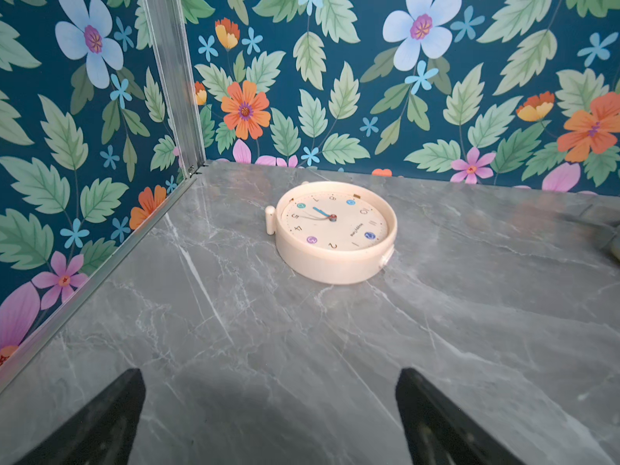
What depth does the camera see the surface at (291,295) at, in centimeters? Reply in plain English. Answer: In camera coordinates, the surface at (291,295) has a depth of 25.1 cm.
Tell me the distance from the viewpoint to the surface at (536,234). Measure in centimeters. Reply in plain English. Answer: Looking through the camera, the surface at (536,234) is about 35.7 cm away.
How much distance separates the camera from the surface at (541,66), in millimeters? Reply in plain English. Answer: The camera sees the surface at (541,66) at a depth of 378 mm.
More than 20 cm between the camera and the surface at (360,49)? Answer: Yes.
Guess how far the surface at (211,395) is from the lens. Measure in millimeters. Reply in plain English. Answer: The distance between the lens and the surface at (211,395) is 177 mm.
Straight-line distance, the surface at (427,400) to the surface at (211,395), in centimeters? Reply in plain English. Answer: As the crow flies, the surface at (427,400) to the surface at (211,395) is 15.4 cm.
